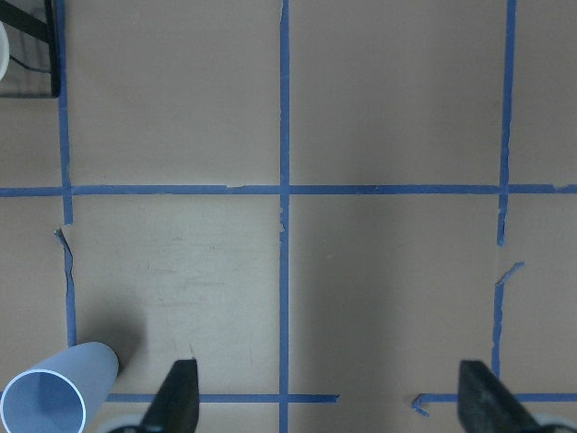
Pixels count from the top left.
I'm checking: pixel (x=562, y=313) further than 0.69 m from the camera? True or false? False
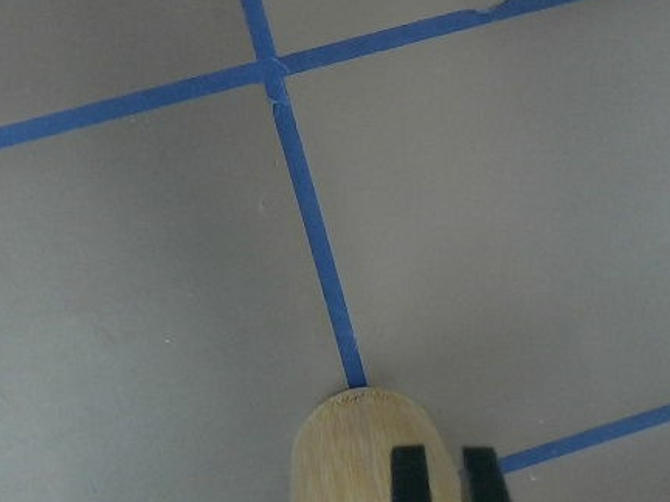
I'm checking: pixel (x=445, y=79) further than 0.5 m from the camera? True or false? False
